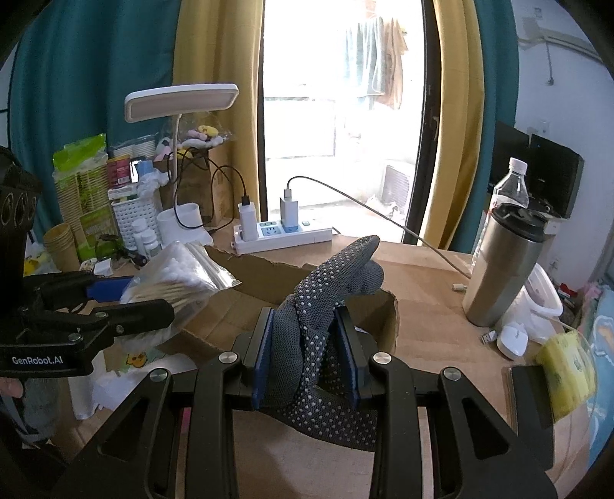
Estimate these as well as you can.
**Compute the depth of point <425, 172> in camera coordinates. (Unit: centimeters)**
105.2 cm

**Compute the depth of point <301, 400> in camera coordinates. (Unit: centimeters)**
8.8 cm

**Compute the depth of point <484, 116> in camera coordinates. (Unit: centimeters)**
62.2 cm

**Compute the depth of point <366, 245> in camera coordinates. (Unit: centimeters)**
14.1 cm

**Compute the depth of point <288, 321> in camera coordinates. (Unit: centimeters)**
10.7 cm

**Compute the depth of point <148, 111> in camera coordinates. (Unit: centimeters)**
20.4 cm

